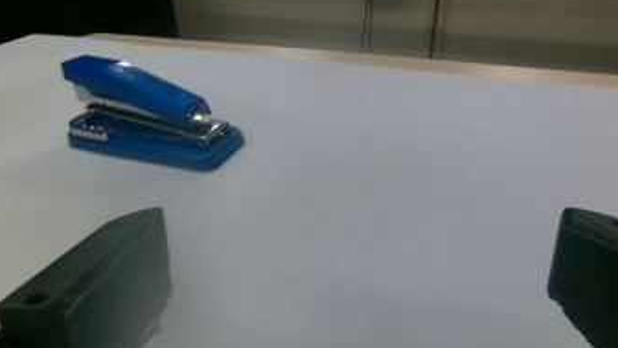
the blue stapler length estimate	12.2 cm
the blue stapler z-depth	27.7 cm
gripper opening for the blue stapler	5.6 cm
